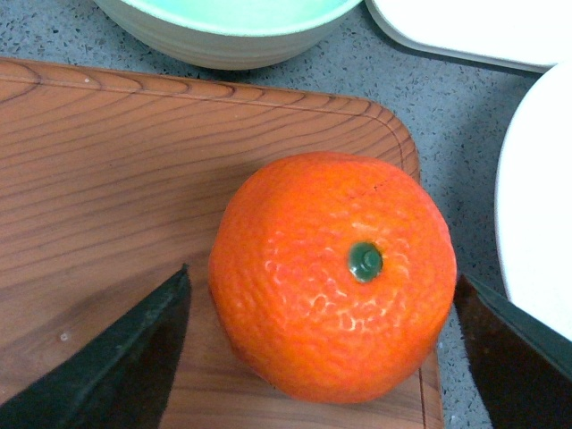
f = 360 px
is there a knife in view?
No, no knife visible.
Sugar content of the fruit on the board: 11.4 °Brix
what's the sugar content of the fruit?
The fruit's sugar content is 11.4 °Brix.
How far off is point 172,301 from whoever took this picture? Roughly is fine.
3 inches
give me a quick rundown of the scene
A round orange citrus fruit sits on a wood-grain board, between two dark gripper fingers at the bottom of the frame. A bowl with a pale green inside is at the top, with white items at the top right and right edge. Everything rests on a speckled grey surface.
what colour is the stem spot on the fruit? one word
Green
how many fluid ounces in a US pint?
There are 16 US fluid ounces in a US pint.
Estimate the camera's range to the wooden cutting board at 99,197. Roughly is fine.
5 inches
